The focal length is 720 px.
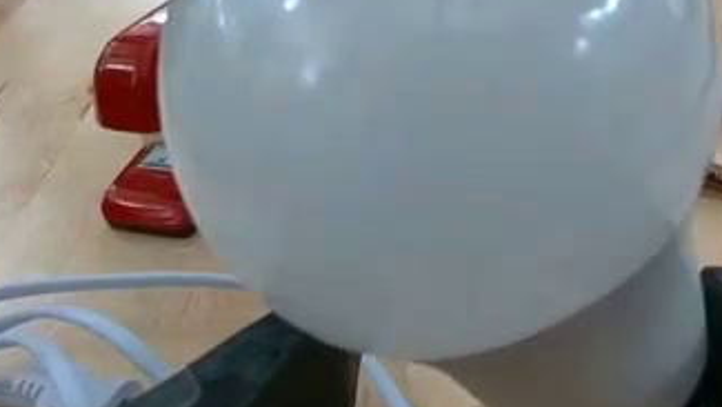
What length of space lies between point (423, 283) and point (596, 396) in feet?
0.103

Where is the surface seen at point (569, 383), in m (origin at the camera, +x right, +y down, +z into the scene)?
(0.022, 0.019, 0.074)

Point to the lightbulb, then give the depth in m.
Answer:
[447,105], 0.056 m

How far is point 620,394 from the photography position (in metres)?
0.078

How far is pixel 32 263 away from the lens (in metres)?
0.275

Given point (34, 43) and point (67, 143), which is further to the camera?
point (34, 43)

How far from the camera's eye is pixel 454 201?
0.057m

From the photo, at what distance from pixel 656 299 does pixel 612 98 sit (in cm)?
2.5

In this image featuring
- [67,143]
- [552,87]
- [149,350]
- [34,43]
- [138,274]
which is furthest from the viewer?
[34,43]

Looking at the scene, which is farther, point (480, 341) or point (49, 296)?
point (49, 296)

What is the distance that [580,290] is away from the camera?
0.059 metres

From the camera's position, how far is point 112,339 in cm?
22.3

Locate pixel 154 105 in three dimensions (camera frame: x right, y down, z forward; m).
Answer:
(-0.069, -0.033, 0.257)

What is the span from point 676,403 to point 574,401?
0.78 inches

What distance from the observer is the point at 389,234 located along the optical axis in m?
0.058

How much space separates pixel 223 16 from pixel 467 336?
34 mm

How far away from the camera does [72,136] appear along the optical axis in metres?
0.341

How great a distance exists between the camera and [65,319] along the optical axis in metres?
0.237
